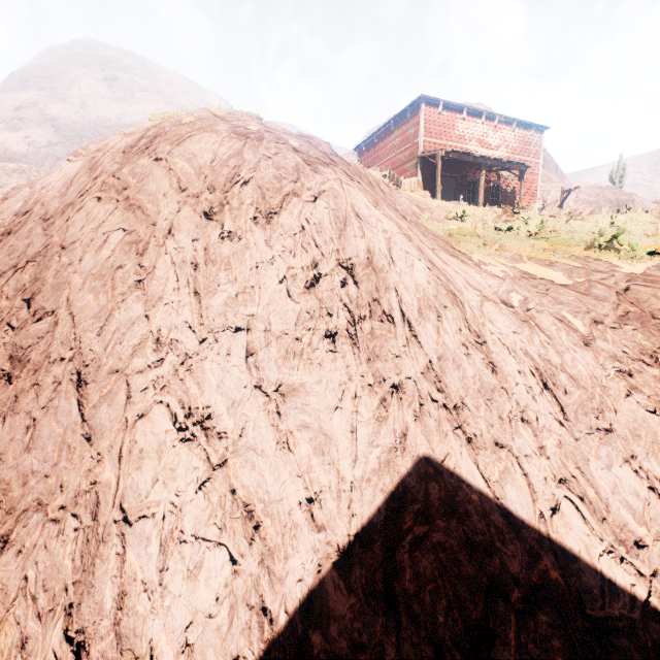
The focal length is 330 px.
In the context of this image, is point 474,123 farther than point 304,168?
Yes

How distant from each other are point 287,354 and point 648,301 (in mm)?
5268

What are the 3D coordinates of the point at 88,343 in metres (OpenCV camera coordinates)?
(-2.83, 0.16, 3.86)

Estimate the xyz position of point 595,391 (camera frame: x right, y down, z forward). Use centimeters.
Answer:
(325, 75, 404)

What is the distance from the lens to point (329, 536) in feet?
10.3

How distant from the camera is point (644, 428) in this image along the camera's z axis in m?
3.85

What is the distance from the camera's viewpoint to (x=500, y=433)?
12.0 ft

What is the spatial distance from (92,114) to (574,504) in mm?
104535

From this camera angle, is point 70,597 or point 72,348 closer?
point 70,597

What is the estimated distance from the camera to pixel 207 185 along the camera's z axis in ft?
15.7

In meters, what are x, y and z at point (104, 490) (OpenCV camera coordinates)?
(-2.13, 1.51, 3.12)

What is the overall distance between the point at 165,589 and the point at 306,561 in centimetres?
121

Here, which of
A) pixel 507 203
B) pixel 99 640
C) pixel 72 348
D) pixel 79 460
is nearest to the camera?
pixel 99 640

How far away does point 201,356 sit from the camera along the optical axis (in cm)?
370

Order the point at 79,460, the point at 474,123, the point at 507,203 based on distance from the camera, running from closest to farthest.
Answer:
the point at 79,460 < the point at 474,123 < the point at 507,203

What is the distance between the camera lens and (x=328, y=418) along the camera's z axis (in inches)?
140

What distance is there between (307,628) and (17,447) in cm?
334

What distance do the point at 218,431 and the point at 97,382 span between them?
151cm

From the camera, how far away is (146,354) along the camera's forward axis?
12.3 ft

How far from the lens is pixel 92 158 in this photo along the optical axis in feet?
21.1

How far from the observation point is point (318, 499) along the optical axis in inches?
128

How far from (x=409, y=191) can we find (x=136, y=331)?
11988 millimetres
